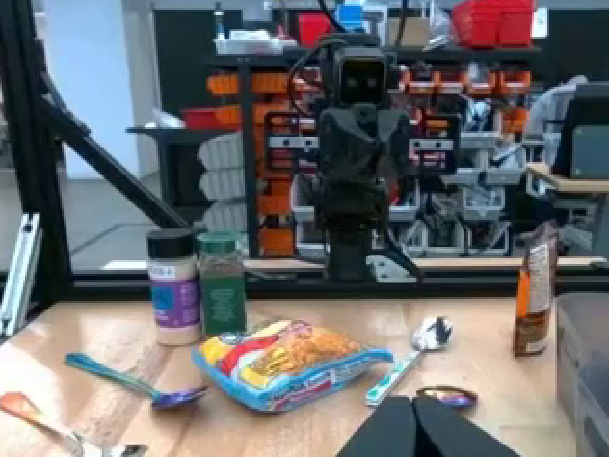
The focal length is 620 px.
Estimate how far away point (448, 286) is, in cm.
76.4
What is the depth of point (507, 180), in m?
2.301
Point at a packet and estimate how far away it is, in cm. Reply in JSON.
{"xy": [282, 365], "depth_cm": 49.4}
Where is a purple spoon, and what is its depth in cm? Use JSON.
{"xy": [166, 400], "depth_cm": 49.2}
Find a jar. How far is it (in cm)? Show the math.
Position in the image: (172, 241)
Edge pixels: (168, 230), (179, 344)
Size in pixels = √((179 − 168)² + (344 − 230)²) = 115 px
Physical size ≈ 11.3 cm
Depth = focal length × physical size ÷ size in pixels = 620 × 11.3 ÷ 115 = 60.9 cm
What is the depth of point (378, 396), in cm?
51.4
